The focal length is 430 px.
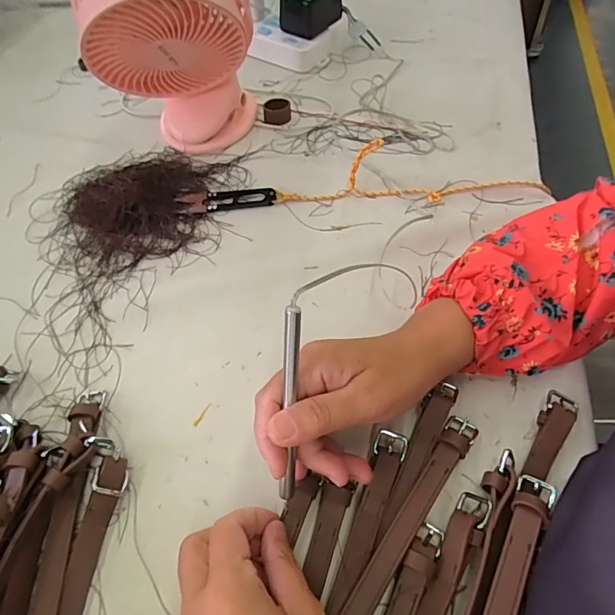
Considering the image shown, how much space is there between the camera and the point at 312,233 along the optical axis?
0.415 metres

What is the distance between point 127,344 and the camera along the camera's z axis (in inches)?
14.07

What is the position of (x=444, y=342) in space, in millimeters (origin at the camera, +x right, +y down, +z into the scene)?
(90, 23, 284)

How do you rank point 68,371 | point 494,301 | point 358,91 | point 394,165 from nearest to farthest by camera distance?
point 494,301, point 68,371, point 394,165, point 358,91

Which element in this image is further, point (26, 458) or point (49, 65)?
point (49, 65)

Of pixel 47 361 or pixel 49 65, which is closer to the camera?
pixel 47 361

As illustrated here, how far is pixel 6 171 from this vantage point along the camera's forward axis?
45.1 cm

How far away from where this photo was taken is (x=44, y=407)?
0.330 meters

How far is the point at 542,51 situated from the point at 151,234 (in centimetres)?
195.0

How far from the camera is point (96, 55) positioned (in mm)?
354

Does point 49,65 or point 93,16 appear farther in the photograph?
point 49,65

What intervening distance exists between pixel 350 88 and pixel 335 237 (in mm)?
233

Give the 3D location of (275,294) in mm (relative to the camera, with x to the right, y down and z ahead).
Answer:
(-27, -11, 377)

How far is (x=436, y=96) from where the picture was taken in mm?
518

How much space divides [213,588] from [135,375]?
0.597 feet

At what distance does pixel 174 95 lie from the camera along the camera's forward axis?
43.8 centimetres

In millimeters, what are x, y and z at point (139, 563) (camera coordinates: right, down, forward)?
(-107, 163, 276)

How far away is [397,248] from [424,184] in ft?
0.312

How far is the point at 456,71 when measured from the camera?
0.555 metres

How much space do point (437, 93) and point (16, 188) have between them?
48.2cm

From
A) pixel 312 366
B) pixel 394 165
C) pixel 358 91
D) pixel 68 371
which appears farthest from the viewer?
pixel 358 91

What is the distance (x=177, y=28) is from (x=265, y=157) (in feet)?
0.458

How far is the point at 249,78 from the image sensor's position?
1.931ft
